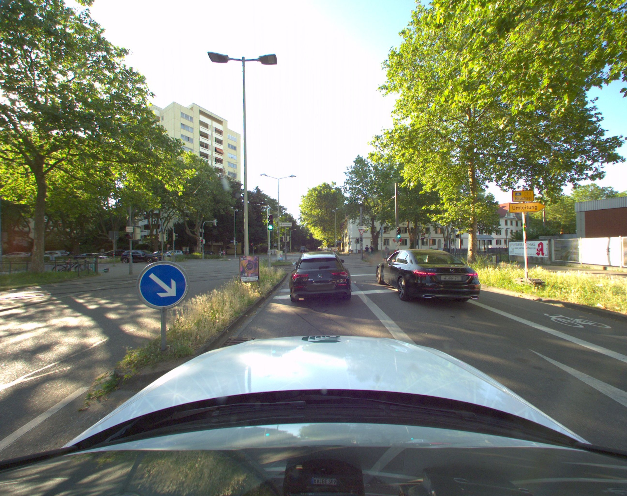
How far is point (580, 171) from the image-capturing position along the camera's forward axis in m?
13.3

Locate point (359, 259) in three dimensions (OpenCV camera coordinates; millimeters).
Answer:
(5275, 1651, 29551)

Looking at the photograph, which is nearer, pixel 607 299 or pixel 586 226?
pixel 607 299

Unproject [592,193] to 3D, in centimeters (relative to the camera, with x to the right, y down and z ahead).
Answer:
(9080, -1725, 7760)

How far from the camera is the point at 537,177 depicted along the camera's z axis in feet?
49.6

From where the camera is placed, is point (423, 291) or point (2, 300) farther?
point (2, 300)

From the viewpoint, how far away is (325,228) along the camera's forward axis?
69.1 meters

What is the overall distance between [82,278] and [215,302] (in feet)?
45.4

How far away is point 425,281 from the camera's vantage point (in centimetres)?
566

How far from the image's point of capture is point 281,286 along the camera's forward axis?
992 cm

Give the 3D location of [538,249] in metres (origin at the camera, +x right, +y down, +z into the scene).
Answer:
(17.39, 0.19, 18.50)

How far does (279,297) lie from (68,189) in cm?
2176

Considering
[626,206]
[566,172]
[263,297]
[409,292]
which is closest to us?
[409,292]

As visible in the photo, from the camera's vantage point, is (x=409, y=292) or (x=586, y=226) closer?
(x=409, y=292)

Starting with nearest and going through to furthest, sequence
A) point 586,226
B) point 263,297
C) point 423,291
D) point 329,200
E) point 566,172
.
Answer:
point 423,291, point 263,297, point 566,172, point 586,226, point 329,200

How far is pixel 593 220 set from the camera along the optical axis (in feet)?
63.7

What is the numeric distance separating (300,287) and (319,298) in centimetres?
56

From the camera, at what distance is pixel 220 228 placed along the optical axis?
53.4m

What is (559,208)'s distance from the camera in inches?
2308

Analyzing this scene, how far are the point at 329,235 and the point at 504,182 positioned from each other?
1899 inches

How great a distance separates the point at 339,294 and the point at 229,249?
62557 millimetres

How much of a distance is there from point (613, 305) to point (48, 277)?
75.7 ft

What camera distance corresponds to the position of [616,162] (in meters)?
11.0
